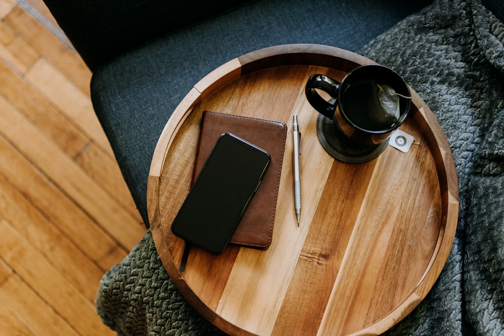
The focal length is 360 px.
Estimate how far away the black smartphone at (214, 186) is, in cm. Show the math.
Edges: (248, 142), (194, 245)
True size across the line of sight ≈ 21.0 cm
Size in pixels = √((248 - 194)² + (245 - 142)²) = 116 px
Distance = focal length × true size / size in pixels = 360 × 21.0 / 116 = 65.2 cm
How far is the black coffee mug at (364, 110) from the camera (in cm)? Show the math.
Edges: (306, 98), (411, 98)
True size across the line of sight ≈ 17.3 cm
Size in pixels = 411 - 306 = 105 px
Distance = focal length × true size / size in pixels = 360 × 17.3 / 105 = 59.3 cm
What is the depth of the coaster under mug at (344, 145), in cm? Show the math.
Edges: (316, 122), (387, 145)
True size across the line of sight ≈ 14.4 cm
Size in pixels = √((387 - 316)² + (145 - 122)²) = 75 px
Distance = focal length × true size / size in pixels = 360 × 14.4 / 75 = 69.1 cm
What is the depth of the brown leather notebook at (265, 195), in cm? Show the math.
Edges: (250, 117), (231, 243)
True size across the line of sight ≈ 23.8 cm
Size in pixels = √((250 - 231)² + (243 - 117)²) = 127 px
Distance = focal length × true size / size in pixels = 360 × 23.8 / 127 = 67.5 cm
